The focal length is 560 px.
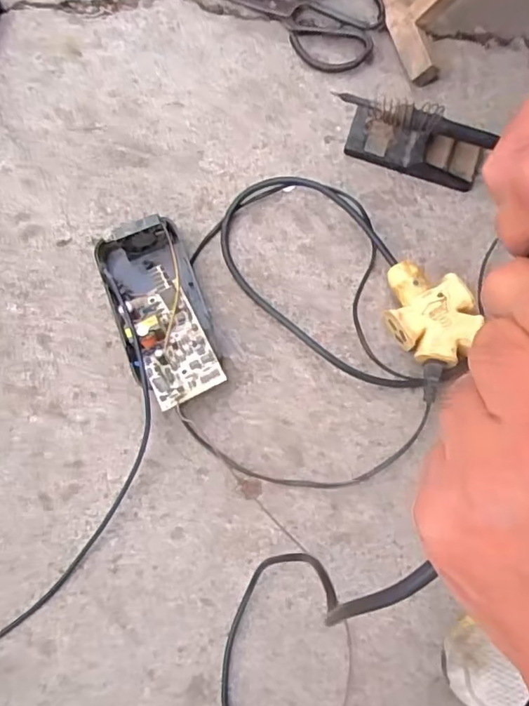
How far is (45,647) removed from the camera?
1.712ft

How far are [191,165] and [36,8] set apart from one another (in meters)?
0.273

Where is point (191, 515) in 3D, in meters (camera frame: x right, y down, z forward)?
(-0.072, 0.160, 0.548)

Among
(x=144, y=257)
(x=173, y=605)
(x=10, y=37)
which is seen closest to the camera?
(x=173, y=605)

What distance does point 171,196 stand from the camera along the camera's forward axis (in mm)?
621

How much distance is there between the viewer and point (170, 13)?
2.184 feet

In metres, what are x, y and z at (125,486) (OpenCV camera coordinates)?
(-0.138, 0.133, 0.554)

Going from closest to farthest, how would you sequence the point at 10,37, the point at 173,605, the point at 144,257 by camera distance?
the point at 173,605, the point at 144,257, the point at 10,37

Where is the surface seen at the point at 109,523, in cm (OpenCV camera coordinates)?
(-15.2, 16.8, 54.6)

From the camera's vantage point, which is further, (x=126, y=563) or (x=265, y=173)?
(x=265, y=173)

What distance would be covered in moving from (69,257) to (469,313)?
1.400 ft

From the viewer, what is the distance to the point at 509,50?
26.61 inches

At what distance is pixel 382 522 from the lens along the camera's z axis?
1.792 ft

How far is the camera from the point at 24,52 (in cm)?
65.2

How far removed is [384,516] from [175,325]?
28.1 centimetres

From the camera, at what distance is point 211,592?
0.531 metres

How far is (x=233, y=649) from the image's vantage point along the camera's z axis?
52.2cm

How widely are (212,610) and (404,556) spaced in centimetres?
19.1

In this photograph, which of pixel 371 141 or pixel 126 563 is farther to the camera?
pixel 371 141

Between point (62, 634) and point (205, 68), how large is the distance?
62.6 centimetres

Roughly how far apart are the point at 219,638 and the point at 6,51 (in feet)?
2.245

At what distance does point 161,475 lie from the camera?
557mm

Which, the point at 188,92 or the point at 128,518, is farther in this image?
the point at 188,92
